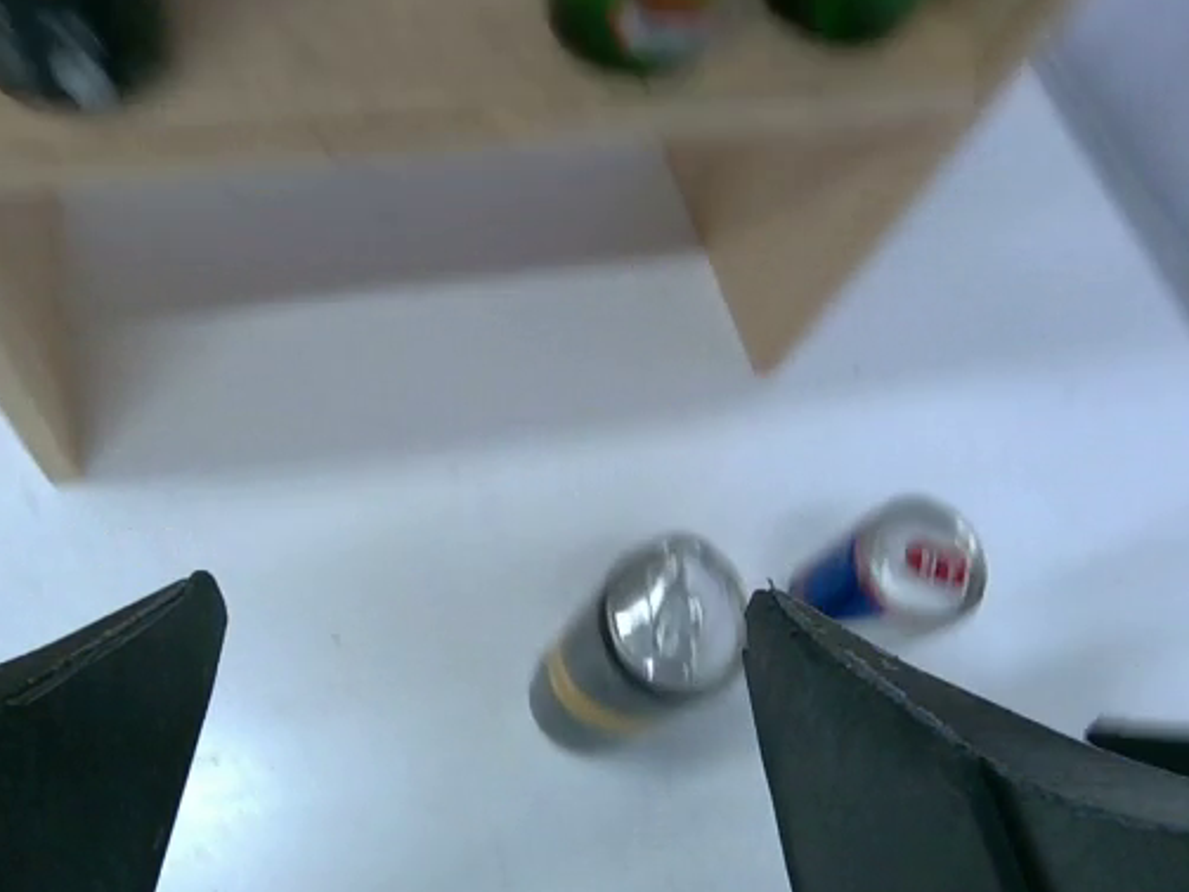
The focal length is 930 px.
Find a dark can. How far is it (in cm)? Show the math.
Position in the image: (653, 644)
Endpoints: (604, 585), (670, 710)
Size in the image = sqrt((670 - 604)^2 + (710 - 585)^2) = 141 px
Actual size ≈ 4.9 cm
Distance from the camera = focal length * actual size / size in the image = 930 * 4.9 / 141 = 32.3 cm
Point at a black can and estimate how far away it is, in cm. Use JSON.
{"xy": [72, 41], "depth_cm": 24.5}
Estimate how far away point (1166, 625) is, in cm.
52.3
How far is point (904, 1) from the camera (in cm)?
32.9
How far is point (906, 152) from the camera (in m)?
0.399
